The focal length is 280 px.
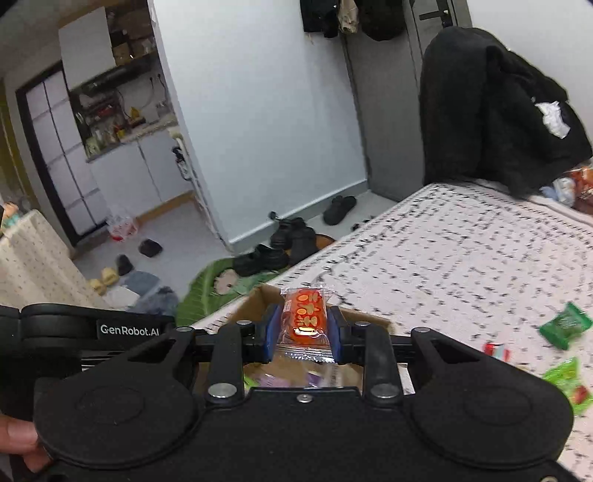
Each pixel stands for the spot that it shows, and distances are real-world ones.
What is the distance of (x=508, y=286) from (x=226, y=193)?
1211 millimetres

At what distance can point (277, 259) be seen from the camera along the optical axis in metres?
1.20

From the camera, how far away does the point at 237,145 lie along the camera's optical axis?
3.960ft

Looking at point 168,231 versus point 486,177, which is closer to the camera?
point 486,177

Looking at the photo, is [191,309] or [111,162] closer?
[191,309]

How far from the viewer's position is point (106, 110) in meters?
1.89

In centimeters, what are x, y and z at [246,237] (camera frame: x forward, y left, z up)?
(138.8, 29.8, 3.6)

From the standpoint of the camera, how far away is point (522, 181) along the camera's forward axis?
41.1 centimetres

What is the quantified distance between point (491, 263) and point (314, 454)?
1.314ft

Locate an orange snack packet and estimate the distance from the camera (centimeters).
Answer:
[304,318], 13.0 centimeters

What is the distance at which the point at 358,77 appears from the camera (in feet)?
4.24

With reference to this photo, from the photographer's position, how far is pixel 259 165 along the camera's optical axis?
129.9cm

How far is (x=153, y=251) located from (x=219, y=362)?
1812 mm

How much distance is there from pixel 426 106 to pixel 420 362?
67.9 centimetres

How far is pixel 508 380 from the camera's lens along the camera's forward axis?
4.9cm

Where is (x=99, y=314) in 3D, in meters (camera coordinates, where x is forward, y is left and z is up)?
(0.089, 0.086, -0.029)

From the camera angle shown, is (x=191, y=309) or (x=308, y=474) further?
(x=191, y=309)

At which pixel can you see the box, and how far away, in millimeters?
(256, 300), 291 millimeters

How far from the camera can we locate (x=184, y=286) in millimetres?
1272
